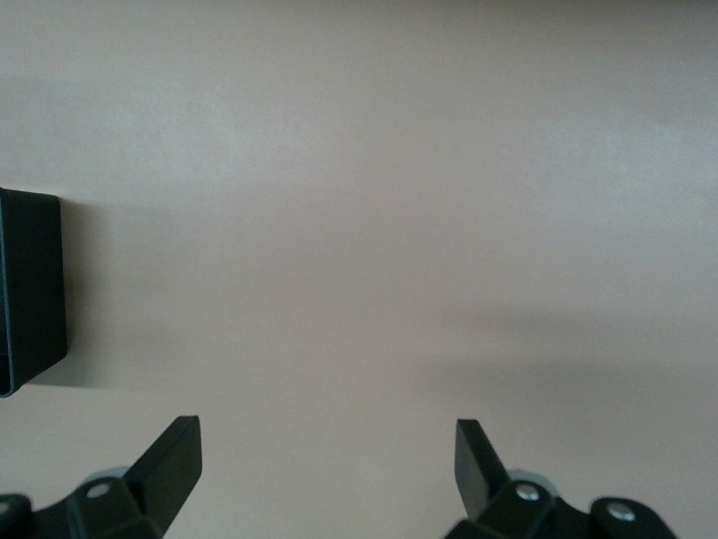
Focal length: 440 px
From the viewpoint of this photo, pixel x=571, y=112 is fifty-two centimetres away.
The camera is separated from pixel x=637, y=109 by fifty-one centimetres.
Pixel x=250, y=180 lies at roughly fifty-four centimetres from the camera.
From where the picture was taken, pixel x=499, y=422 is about fifty-eight centimetres away.
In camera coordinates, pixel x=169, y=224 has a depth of fifty-five centimetres.
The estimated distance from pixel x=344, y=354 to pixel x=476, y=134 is thirty-two centimetres.
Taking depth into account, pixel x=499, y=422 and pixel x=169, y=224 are fifty centimetres apart.
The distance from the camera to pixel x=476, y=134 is fifty-two centimetres.
